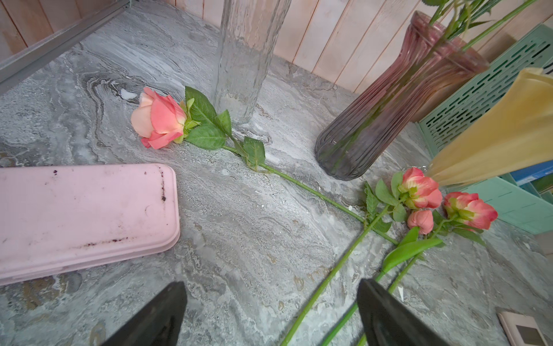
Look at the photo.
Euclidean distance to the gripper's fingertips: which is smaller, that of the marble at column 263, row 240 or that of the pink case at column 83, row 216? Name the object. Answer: the marble
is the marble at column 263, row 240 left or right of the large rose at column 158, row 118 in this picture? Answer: right
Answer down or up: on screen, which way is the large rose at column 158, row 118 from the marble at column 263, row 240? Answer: up
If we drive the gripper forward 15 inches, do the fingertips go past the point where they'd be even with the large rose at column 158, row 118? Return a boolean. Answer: true
